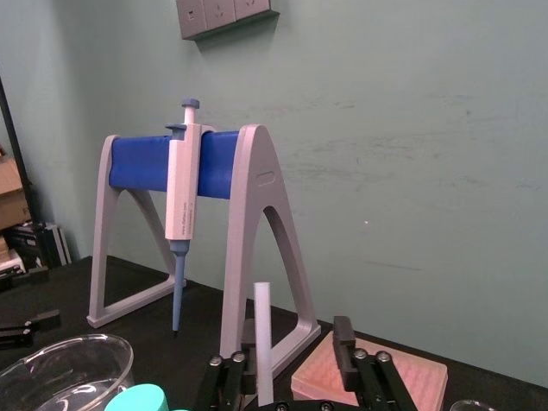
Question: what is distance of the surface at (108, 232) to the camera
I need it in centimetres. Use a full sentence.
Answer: Looking through the camera, the surface at (108, 232) is about 49.6cm away.

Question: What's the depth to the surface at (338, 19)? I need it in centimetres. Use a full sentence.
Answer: From the lens, the surface at (338, 19) is about 62.7cm away.

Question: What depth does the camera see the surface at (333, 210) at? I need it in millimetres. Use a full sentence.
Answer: The camera is separated from the surface at (333, 210) by 728mm.

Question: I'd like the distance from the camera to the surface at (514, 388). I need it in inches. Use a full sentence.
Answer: Looking through the camera, the surface at (514, 388) is about 12.8in away.

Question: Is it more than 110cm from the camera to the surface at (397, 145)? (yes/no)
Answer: no

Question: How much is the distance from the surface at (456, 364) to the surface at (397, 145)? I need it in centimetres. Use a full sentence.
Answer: The surface at (456, 364) and the surface at (397, 145) are 38.3cm apart.

